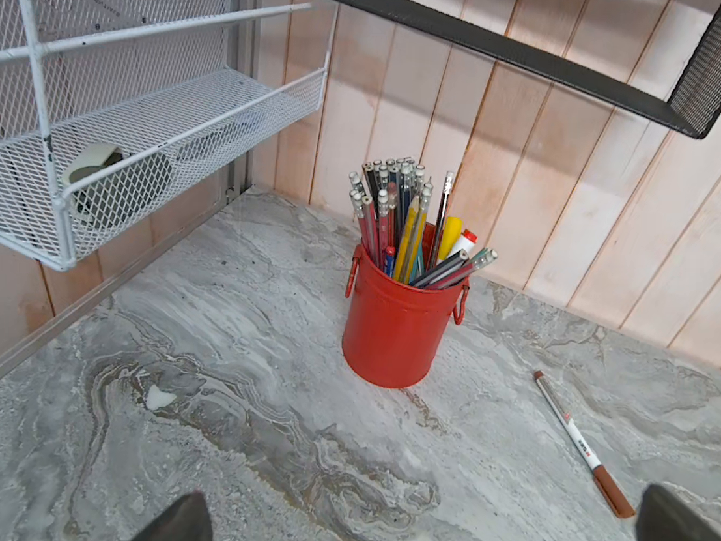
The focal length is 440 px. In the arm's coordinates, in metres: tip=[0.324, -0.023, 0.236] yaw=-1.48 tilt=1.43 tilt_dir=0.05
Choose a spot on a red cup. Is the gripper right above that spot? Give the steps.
Red cup: pixel (391, 332)
Where the gripper would land: below the image
Error right in the image: about 0.018 m
Error up in the image: about 0.212 m
Image right, in the arm's axes = (cos(yaw), sin(yaw)) = (cos(-1.48), sin(-1.48)) = (0.091, -0.996)
Image up, in the arm's axes = (-sin(yaw), cos(yaw)) = (0.996, 0.091)
Move = error right * image right + error up * image up = 0.018 * (0.091, -0.996) + 0.212 * (0.996, 0.091) = (0.213, 0.001) m
Goal = tip + move = (0.324, -0.023) + (0.213, 0.001) = (0.537, -0.022) m
Length of the move = sqrt(0.213^2 + 0.001^2) = 0.213 m
Lined up (within 0.02 m)? 0.213 >= 0.02, so no
